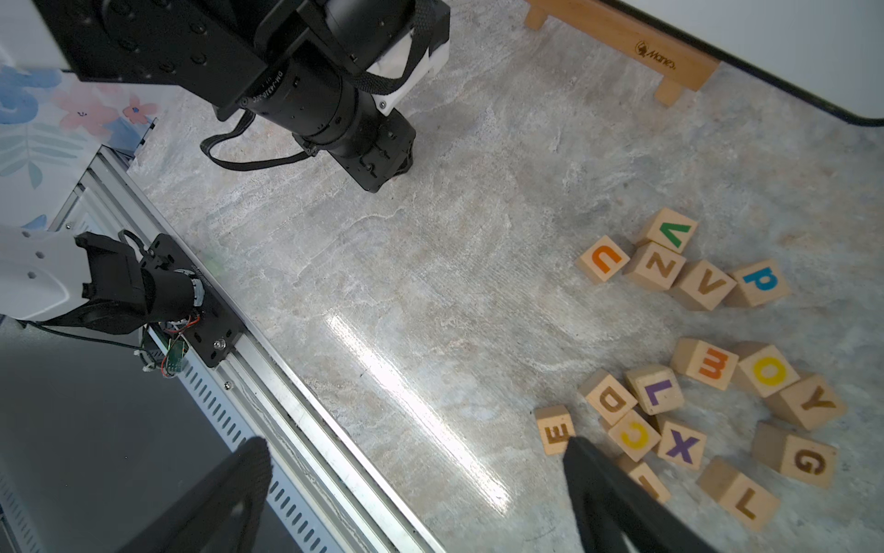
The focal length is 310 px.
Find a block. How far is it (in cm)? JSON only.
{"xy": [753, 505], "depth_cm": 23.8}
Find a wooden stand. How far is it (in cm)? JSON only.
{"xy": [686, 67], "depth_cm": 25.5}
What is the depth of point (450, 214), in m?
0.35
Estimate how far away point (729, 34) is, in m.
0.24
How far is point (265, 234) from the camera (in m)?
0.41
